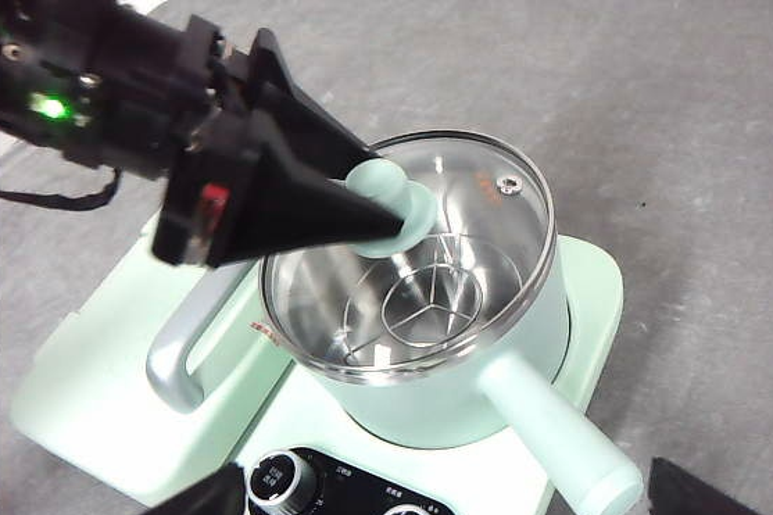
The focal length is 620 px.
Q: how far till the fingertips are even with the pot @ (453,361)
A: 14.9cm
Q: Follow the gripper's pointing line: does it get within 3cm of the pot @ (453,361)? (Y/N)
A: N
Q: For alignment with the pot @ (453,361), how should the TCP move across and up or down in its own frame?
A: 0.2cm right / 4.1cm down
